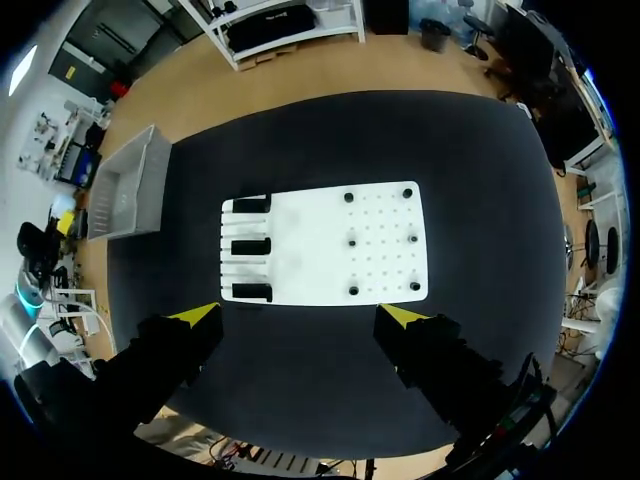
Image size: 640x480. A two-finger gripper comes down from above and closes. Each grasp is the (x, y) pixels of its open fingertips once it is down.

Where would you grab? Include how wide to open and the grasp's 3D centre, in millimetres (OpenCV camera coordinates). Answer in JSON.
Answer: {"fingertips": [[256, 233], [257, 263]], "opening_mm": 42, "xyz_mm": [-70, 21, 291]}

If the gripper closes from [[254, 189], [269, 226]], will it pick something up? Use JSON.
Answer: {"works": true}

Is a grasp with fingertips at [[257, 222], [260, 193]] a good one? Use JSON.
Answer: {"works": true}

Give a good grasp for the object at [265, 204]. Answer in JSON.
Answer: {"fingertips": [[258, 221], [259, 194]]}

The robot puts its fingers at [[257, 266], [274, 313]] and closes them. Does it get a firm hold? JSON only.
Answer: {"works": true}

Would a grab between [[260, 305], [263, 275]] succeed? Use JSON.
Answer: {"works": true}

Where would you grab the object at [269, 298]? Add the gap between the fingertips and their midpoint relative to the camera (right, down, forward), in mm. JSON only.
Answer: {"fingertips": [[257, 275], [259, 303]], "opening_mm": 40, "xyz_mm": [-67, 78, 283]}

